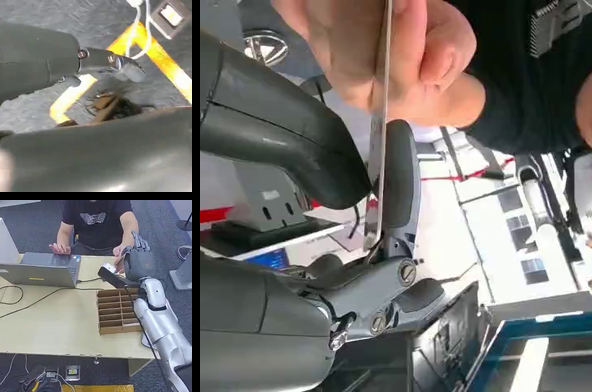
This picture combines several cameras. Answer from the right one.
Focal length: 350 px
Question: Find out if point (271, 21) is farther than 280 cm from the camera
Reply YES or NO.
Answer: NO

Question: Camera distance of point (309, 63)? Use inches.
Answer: about 83.7 in

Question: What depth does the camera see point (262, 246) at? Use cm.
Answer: about 108.0 cm

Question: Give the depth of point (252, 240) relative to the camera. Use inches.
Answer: about 43.7 in

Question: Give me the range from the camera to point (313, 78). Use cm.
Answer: about 235.3 cm

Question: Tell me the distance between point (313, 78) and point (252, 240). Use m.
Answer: about 1.559 m

